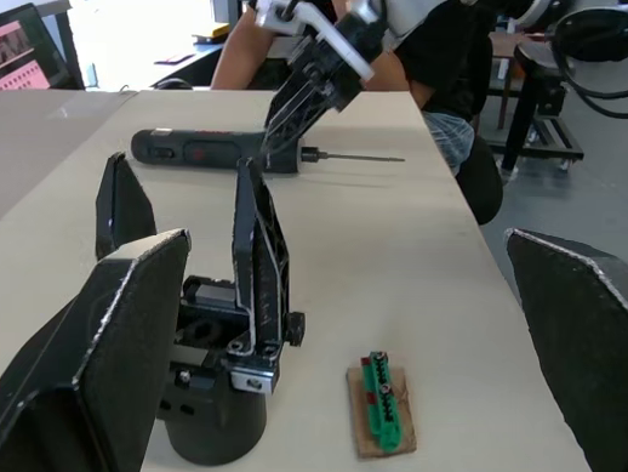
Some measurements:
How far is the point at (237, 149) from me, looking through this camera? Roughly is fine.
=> about 16 inches
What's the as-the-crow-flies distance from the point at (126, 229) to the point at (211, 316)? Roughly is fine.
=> about 2 inches
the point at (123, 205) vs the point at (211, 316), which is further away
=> the point at (211, 316)
